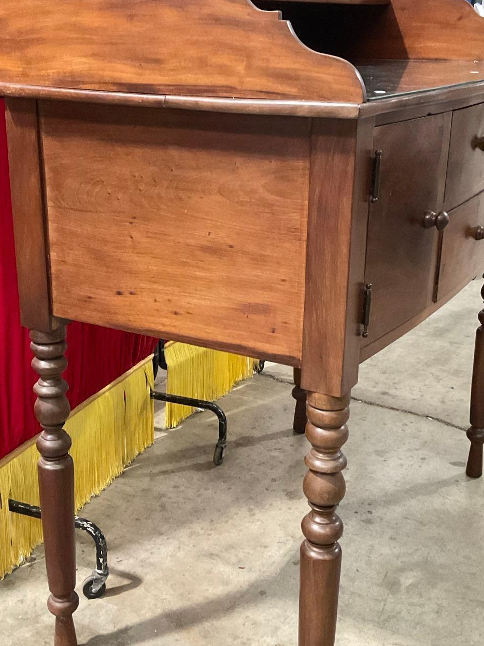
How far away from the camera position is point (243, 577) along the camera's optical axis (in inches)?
71.1

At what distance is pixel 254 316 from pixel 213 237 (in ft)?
0.40

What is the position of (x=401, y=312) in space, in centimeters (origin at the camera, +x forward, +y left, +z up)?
(125, -24, 2)

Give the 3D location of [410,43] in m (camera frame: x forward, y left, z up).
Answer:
(1.91, -0.39, 0.64)

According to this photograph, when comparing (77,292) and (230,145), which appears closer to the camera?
(230,145)

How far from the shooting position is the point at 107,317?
131 cm

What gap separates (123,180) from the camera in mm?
1219

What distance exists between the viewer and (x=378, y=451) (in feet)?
7.75

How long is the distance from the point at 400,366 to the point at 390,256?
1837 millimetres

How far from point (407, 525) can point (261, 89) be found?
131 cm

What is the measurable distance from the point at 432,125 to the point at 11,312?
0.93 metres

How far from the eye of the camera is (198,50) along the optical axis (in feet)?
3.48

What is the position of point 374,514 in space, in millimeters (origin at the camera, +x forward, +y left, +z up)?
(2062, -323, -464)

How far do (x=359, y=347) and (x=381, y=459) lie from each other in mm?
1246

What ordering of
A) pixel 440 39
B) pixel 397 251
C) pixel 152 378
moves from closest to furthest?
1. pixel 397 251
2. pixel 440 39
3. pixel 152 378

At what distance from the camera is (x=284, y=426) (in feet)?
8.11

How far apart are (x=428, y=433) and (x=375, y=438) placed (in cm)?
17

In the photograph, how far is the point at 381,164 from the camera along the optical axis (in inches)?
42.8

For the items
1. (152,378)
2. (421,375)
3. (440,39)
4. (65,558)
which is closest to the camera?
(65,558)

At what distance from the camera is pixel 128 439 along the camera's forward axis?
87.4 inches

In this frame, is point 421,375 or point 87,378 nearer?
point 87,378

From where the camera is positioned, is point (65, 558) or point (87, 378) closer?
point (65, 558)

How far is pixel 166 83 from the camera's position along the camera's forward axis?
1100mm
